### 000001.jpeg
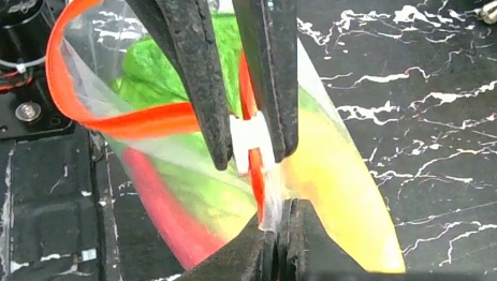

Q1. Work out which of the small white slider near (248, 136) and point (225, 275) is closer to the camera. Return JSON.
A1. {"estimate": "point (225, 275)"}

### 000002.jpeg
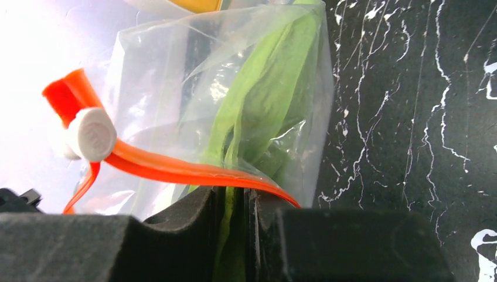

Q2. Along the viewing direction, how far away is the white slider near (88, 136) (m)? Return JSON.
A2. {"estimate_m": 0.067}

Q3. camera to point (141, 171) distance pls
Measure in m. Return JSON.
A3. {"estimate_m": 0.084}

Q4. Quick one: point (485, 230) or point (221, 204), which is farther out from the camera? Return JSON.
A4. {"estimate": "point (485, 230)"}

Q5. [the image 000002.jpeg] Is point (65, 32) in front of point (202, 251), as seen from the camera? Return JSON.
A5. {"estimate": false}

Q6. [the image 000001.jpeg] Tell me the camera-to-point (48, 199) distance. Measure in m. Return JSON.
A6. {"estimate_m": 0.401}

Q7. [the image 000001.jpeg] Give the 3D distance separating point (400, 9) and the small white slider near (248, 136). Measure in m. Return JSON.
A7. {"estimate_m": 0.499}

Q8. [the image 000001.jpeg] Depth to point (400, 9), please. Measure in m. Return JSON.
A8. {"estimate_m": 0.549}

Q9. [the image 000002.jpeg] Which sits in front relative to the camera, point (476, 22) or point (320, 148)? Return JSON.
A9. {"estimate": "point (476, 22)"}

